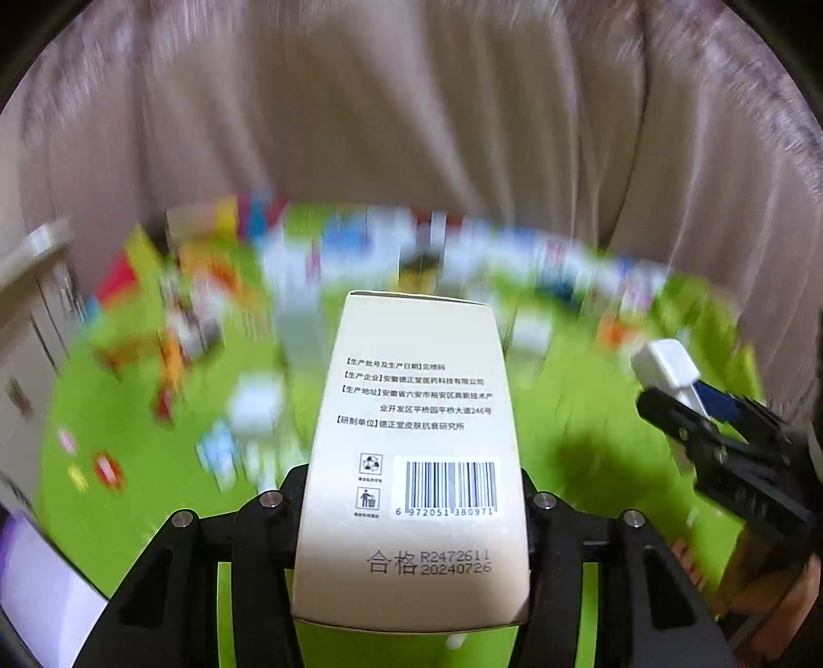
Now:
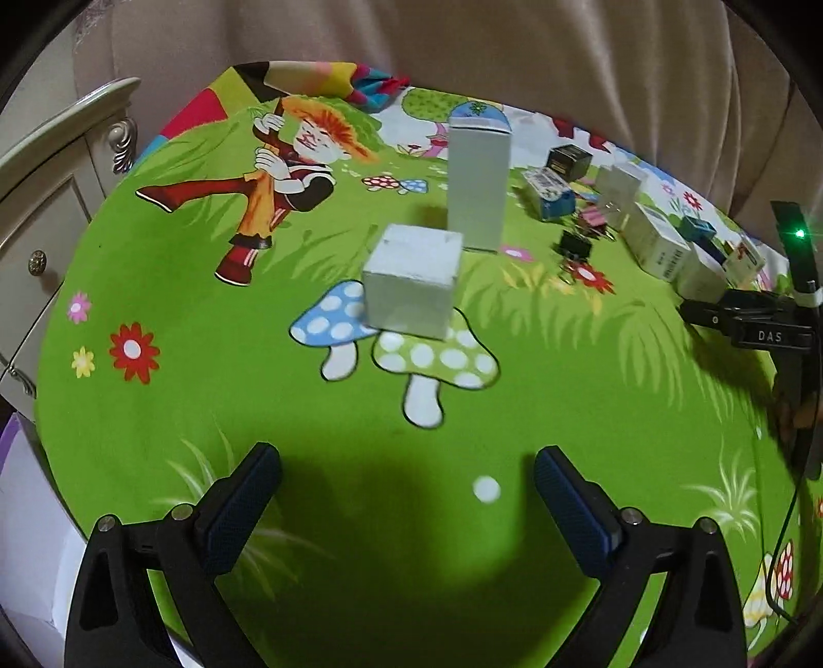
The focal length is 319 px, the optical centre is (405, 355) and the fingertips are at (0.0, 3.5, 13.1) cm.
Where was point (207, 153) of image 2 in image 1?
[130, 313]
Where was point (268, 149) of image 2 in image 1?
[173, 309]
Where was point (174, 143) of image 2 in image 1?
[105, 308]
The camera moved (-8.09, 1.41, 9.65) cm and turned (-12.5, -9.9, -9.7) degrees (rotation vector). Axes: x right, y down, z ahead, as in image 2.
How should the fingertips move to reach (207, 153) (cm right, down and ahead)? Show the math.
In image 1: (130, 313)
Lens distortion: too large to triangulate
Depth ≈ 16.9 cm
Right of the camera ≈ -15.0 cm
Down from the camera ≈ -15.3 cm
Offset = (right, down, depth) - fingertips = (-15.0, -15.3, 16.9) - (0.0, 3.5, 13.1) = (-15.0, -18.8, 3.8) cm
Would the fingertips close on that exact spot? no
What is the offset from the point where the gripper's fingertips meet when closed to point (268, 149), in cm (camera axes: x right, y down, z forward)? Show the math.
In image 1: (173, 309)
Lens distortion: too large to triangulate
Depth ≈ 21.2 cm
Right of the camera ≈ -11.7 cm
Down from the camera ≈ -17.7 cm
Offset = (right, down, depth) - fingertips = (-11.7, -17.7, 21.2) - (0.0, 3.5, 13.1) = (-11.7, -21.2, 8.1) cm
Would the fingertips close on that exact spot? no
